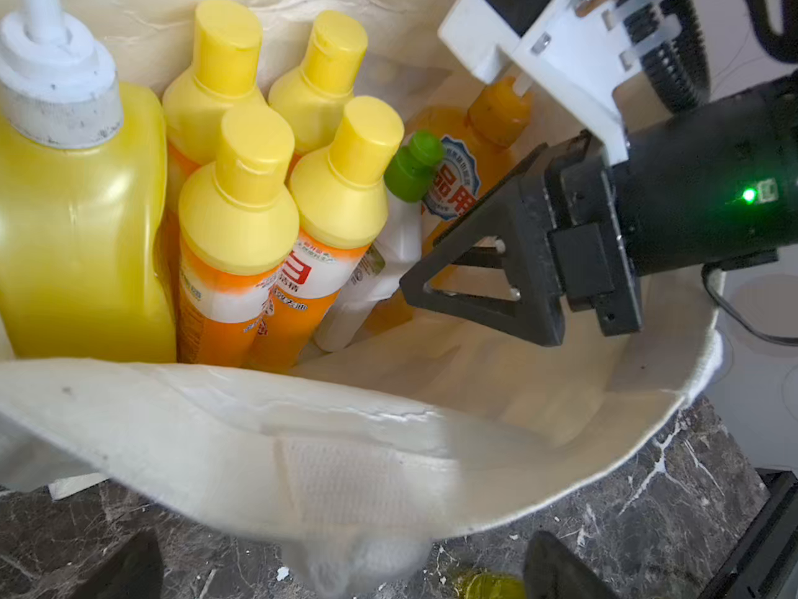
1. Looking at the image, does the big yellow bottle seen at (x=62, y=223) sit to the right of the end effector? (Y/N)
N
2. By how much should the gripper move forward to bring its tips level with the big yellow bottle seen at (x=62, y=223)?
8.1cm
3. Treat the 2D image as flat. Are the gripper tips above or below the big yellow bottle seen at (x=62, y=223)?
below
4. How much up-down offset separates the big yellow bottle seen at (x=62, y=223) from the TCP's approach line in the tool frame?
5.0cm up
